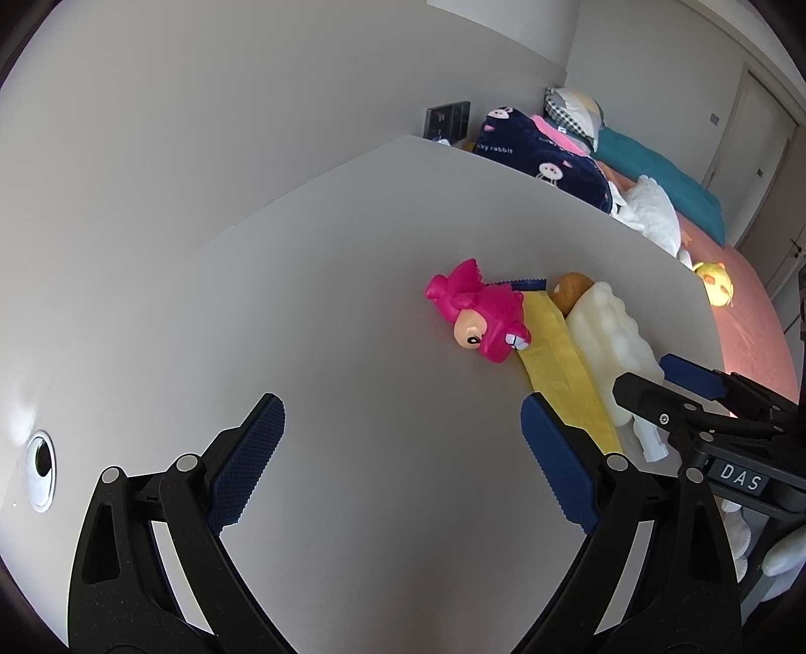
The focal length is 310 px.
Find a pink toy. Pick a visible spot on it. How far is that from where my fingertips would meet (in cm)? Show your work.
Where the fingertips would meet: pixel (404, 401), depth ≈ 13.1 cm
Pink toy: pixel (485, 316), depth ≈ 15.6 cm
Ahead = object depth - fingertip depth = 15.6 - 13.1 = 2.5 cm
Right of the fingertips ≈ 4.1 cm
Down from the fingertips ≈ -3.7 cm
Total distance = sqrt(ahead^2 + right^2 + down^2) = sqrt(2.5^2 + 4.1^2 + (-3.7)^2) = 6.1 cm
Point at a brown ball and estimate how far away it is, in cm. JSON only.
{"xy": [572, 284], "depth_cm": 18.8}
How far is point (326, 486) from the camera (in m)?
0.13
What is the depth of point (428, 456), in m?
0.14
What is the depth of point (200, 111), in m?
0.15
